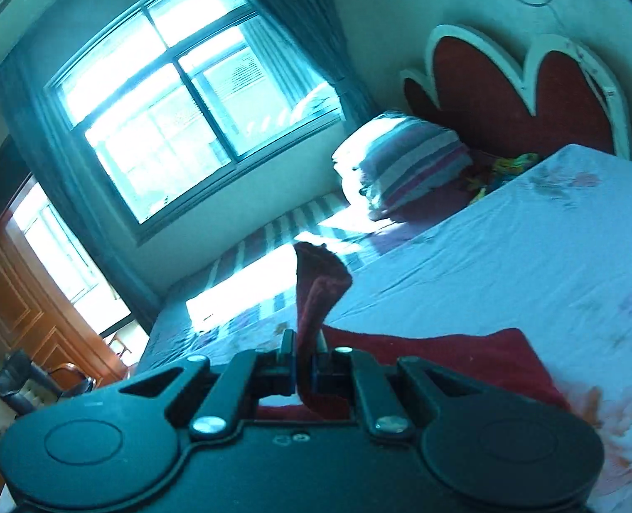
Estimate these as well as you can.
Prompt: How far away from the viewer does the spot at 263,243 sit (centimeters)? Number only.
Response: 174.5

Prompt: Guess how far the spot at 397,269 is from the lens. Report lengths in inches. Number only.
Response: 18.4

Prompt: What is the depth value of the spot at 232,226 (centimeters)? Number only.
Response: 192.6

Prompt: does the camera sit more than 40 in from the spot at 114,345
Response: yes

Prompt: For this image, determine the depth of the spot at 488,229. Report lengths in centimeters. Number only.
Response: 42.2

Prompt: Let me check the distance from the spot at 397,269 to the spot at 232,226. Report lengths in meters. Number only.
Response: 1.615

